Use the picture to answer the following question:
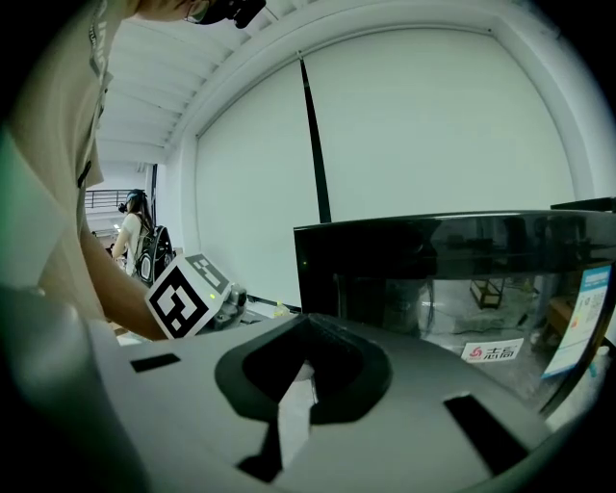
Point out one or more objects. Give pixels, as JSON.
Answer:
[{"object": "glossy fridge door", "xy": [453, 279]}]

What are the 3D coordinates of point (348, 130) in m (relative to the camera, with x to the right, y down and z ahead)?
(0.232, -0.656, 0.704)

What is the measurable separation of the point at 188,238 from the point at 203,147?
116.4 centimetres

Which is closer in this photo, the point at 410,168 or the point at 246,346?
the point at 246,346

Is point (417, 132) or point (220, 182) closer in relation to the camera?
point (417, 132)

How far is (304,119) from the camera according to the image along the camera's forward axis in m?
0.78

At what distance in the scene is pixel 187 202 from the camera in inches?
58.78

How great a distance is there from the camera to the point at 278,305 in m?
0.93

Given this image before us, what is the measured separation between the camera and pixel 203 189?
1.43m

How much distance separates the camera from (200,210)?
1.50 m

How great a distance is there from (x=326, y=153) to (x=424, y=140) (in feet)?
1.80

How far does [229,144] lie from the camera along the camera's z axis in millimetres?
1141

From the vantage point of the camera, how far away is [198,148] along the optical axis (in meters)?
1.46

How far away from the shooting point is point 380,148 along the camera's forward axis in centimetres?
64.3

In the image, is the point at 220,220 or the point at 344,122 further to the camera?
the point at 220,220

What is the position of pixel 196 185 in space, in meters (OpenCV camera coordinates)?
(-1.430, -0.741, 1.514)

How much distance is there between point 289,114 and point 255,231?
90.5cm

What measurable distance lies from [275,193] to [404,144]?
81.9 centimetres
